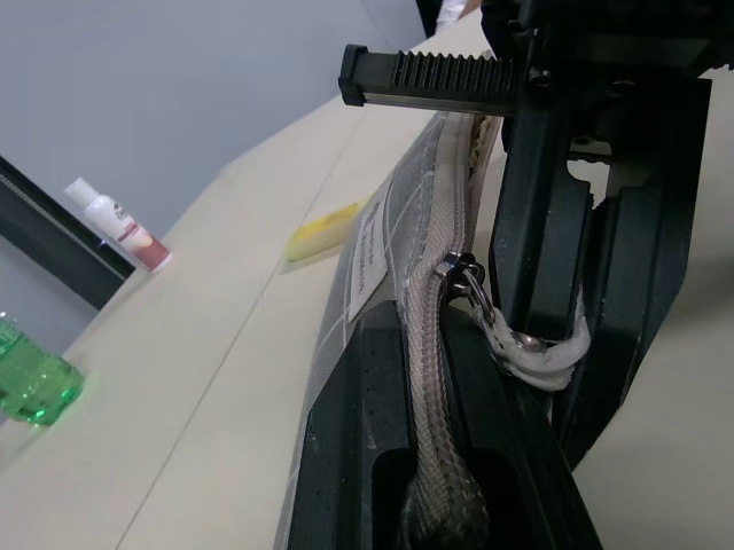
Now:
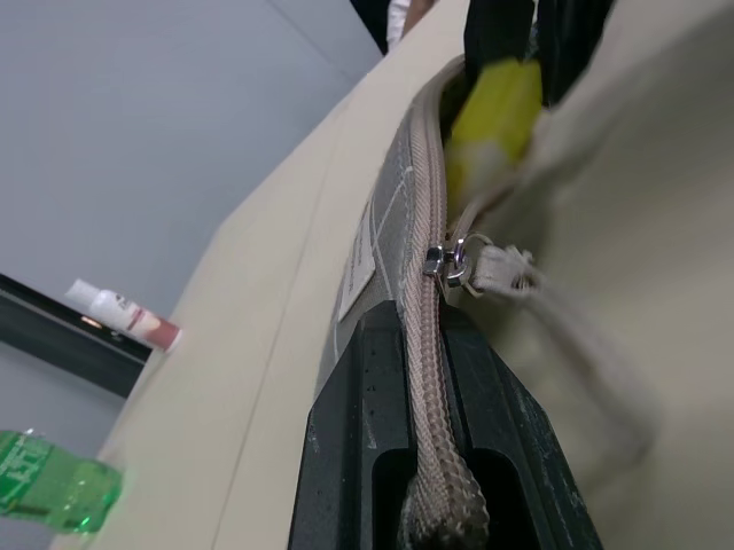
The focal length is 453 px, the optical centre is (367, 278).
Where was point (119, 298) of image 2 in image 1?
[117, 207]
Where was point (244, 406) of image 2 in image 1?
[223, 337]
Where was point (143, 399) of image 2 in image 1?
[119, 312]
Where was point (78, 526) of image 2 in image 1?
[32, 416]
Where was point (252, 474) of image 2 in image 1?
[219, 402]
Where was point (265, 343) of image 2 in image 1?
[256, 282]
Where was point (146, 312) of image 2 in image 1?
[140, 227]
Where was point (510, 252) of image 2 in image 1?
moved
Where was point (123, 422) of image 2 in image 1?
[94, 329]
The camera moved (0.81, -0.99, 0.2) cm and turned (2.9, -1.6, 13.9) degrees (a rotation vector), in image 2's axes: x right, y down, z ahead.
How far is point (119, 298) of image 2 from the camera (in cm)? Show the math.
In image 1: (117, 207)
Lens distortion: small
With the camera's turn undone = (117, 207) rotated by (-2.9, 1.6, -13.9) degrees = (127, 290)
Parallax in x = 127 - 119 = 8 px, too small to triangulate
Estimated depth ~ 56.2 cm
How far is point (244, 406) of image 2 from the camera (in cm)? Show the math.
In image 1: (223, 337)
Lens distortion: small
With the camera's turn undone = (223, 337) rotated by (-2.9, 1.6, -13.9) degrees = (256, 391)
Parallax in y = 391 - 406 = -15 px
Pixels from centre = 391 - 278 = 113 px
Depth = (focal length * move down - pixels from centre * move ahead) / parallax = (453 * (-0.99) - 113 * 0.2) / (-15) = (-448.47 - 22.6) / (-15) = -471.07 / (-15) = 31.4 cm
